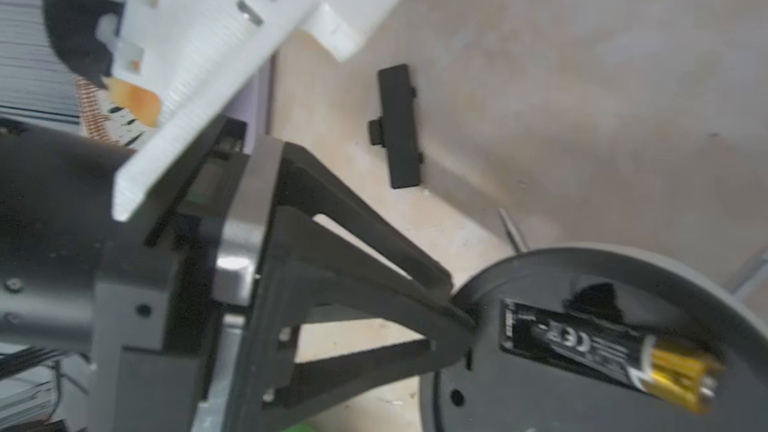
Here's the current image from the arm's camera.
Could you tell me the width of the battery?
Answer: About 18 mm.
